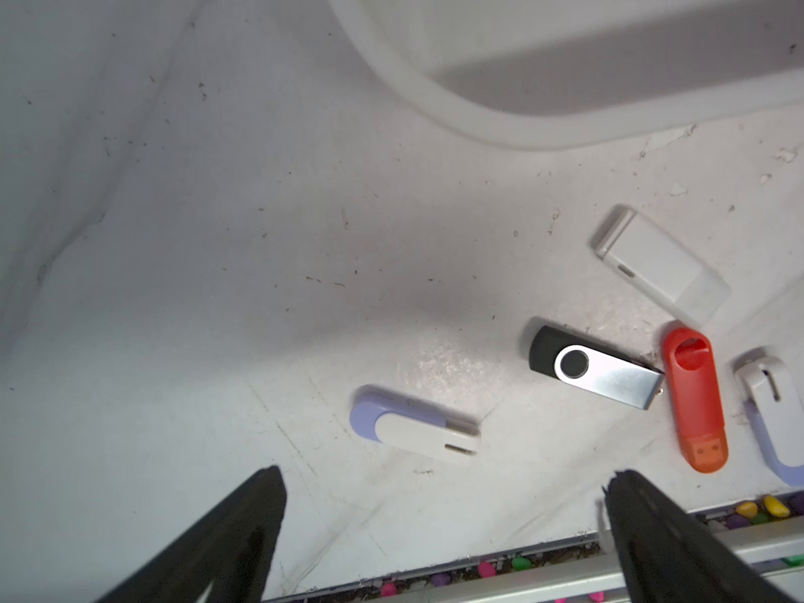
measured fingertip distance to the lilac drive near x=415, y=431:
6.1 centimetres
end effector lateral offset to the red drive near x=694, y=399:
right by 10.2 centimetres
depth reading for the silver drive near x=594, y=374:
14.0 centimetres
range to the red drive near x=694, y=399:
14.3 centimetres
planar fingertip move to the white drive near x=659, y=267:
right by 8.1 centimetres, up by 3.8 centimetres
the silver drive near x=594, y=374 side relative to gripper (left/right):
right
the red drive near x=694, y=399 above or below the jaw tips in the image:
above
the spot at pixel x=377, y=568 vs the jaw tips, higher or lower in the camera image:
lower
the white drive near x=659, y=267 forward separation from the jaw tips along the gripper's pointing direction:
6.0 centimetres
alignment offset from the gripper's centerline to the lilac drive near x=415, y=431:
left by 1.7 centimetres, down by 3.2 centimetres
